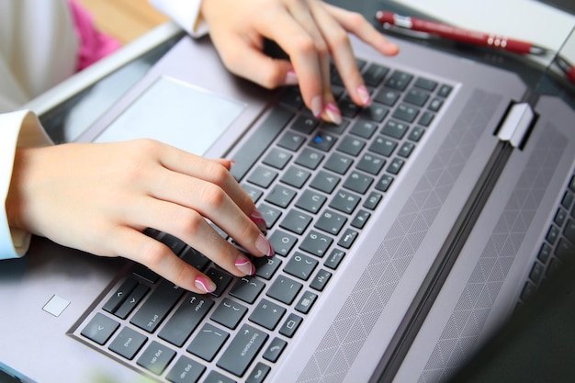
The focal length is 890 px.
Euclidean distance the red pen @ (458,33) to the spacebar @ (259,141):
171 millimeters
